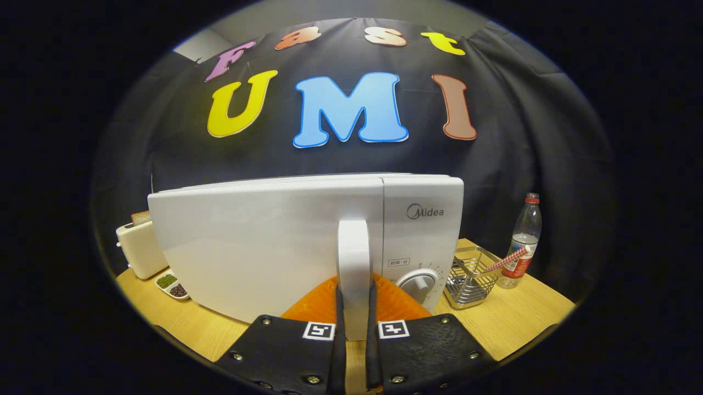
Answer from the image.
> I want the one farther from the camera, the spot at pixel (358, 261) or the spot at pixel (249, 165).
the spot at pixel (249, 165)
> Figure out whether the spot at pixel (431, 157) or the round dial near (418, 284) is nearer the camera.
the round dial near (418, 284)
> Is the distance from the camera to the spot at pixel (462, 295) greater than the distance to the spot at pixel (323, 237)? Return a boolean.
true
> Need depth of the white microwave near (263, 241) from the camera. Measure in inches. A rough figure will do.
5in
